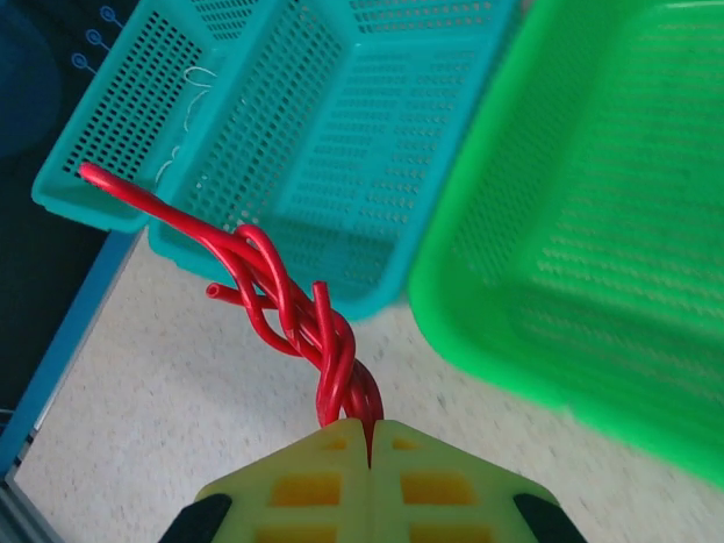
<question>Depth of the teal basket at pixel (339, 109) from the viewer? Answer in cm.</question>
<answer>I'd estimate 50.0 centimeters.</answer>
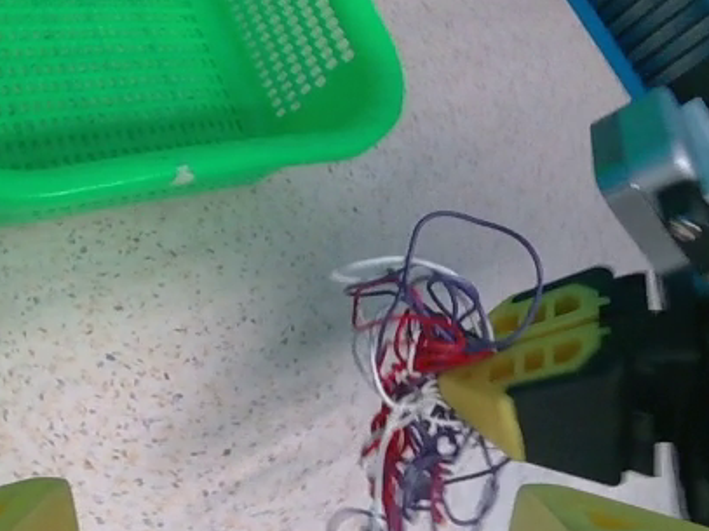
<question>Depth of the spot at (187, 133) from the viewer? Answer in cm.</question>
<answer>I'd estimate 39.1 centimeters.</answer>
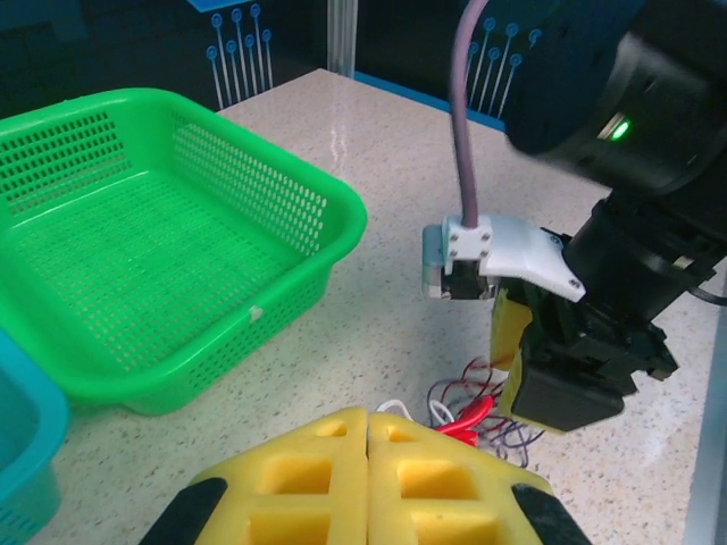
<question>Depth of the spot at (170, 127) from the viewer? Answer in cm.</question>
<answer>I'd estimate 51.0 centimeters.</answer>
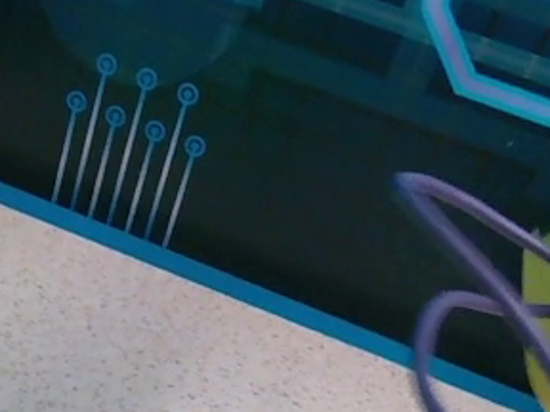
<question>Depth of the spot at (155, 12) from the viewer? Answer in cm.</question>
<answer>I'd estimate 59.4 centimeters.</answer>
